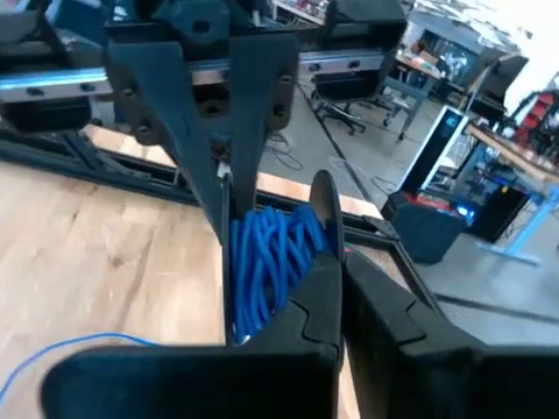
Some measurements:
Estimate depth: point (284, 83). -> 0.163 m.
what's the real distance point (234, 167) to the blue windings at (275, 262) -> 0.045 m.
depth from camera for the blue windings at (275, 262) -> 0.122 m.
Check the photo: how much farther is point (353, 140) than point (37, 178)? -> 3.840 m.
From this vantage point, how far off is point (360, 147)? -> 4.223 m.
